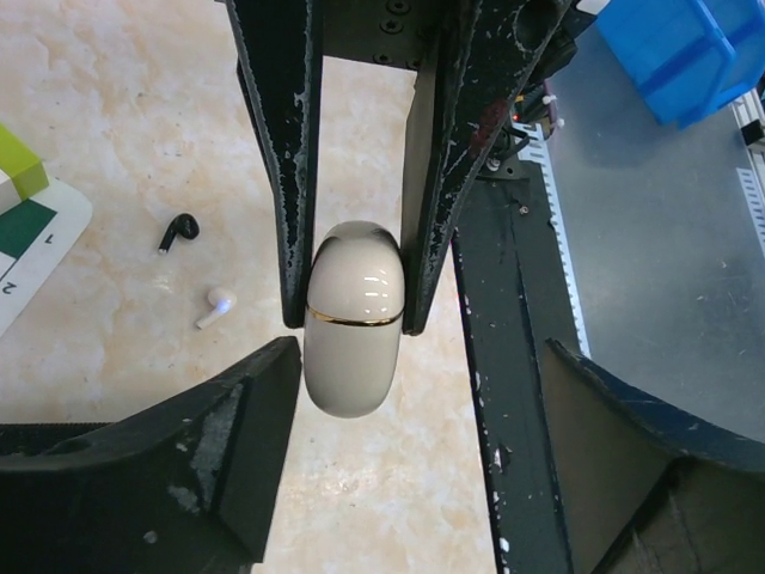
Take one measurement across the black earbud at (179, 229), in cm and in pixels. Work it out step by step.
Real span: about 2.5 cm
Edge pixels: (162, 239), (196, 221)
Apparent span = sqrt((196 - 162)^2 + (239 - 221)^2) = 38 px
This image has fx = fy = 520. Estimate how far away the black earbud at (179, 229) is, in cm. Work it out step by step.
Distance from the camera = focal length * real span / apparent span = 520 * 2.5 / 38 = 34.2 cm
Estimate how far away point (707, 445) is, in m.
0.078
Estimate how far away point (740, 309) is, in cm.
61.2
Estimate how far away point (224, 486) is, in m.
0.094
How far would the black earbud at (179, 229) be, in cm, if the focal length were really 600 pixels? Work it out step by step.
Distance from the camera = focal length * real span / apparent span = 600 * 2.5 / 38 = 39.5 cm
